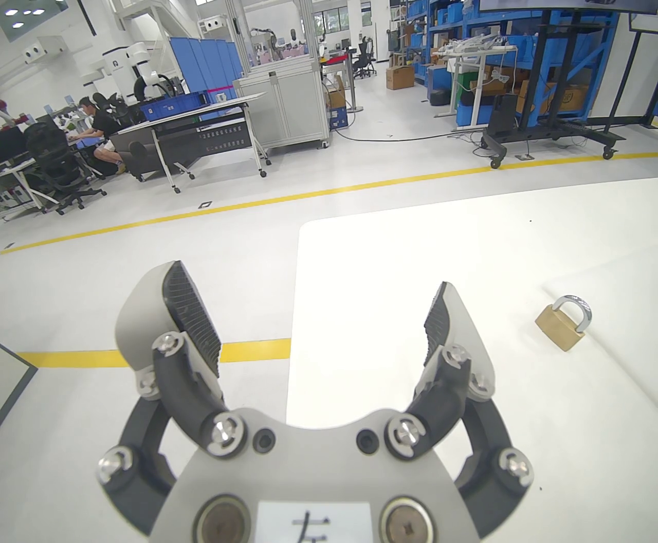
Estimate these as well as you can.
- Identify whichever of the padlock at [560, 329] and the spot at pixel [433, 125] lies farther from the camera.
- The spot at pixel [433, 125] is the farther one.
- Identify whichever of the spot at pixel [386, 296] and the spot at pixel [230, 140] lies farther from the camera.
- The spot at pixel [230, 140] is the farther one.
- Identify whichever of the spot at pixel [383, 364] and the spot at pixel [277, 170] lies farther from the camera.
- The spot at pixel [277, 170] is the farther one.
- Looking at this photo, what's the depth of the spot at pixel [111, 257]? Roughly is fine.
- Approximately 2.1 m.
